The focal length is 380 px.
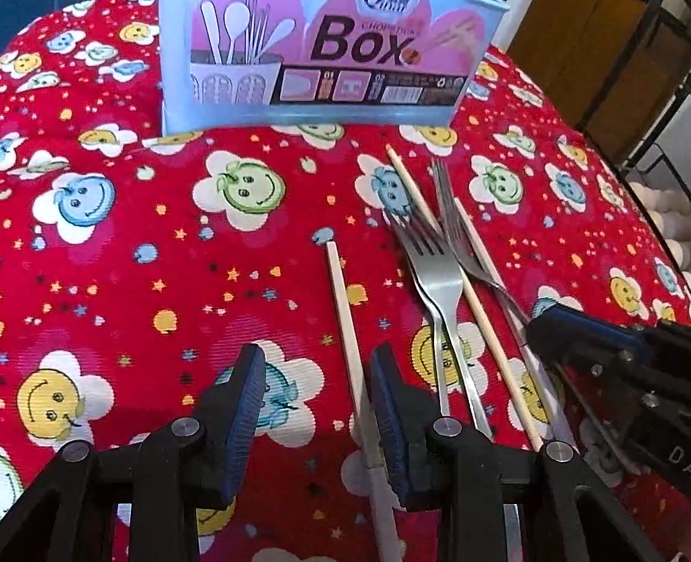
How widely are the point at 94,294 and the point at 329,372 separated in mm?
94

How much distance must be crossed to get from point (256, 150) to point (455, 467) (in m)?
0.151

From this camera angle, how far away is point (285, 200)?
158 millimetres

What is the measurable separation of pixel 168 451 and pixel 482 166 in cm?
21.3

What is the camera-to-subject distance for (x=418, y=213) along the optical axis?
0.178m

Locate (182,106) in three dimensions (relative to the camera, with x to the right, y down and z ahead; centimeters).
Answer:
(-8.0, -8.6, 16.0)

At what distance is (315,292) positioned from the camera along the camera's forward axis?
0.145 m

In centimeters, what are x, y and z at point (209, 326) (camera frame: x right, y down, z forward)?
(-4.9, 1.7, 12.9)

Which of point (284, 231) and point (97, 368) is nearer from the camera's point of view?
point (97, 368)

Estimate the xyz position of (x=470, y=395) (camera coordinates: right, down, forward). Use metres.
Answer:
(0.049, 0.045, 0.137)

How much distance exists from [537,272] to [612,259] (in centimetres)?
7.9

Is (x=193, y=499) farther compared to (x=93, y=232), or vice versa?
(x=93, y=232)

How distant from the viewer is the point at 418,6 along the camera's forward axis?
0.140 m

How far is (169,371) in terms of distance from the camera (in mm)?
115

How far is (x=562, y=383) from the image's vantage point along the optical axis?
148mm

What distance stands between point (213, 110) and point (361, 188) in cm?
8.4

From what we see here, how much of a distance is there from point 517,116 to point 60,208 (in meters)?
0.347

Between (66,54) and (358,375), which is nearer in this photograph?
(358,375)

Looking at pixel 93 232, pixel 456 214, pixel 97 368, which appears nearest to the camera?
pixel 97 368

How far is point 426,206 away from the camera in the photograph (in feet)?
0.587

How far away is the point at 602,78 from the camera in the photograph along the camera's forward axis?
67.2 cm

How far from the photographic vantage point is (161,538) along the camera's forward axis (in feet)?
0.160

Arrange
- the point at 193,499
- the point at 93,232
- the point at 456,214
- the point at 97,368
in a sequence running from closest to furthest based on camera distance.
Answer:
the point at 193,499
the point at 97,368
the point at 93,232
the point at 456,214
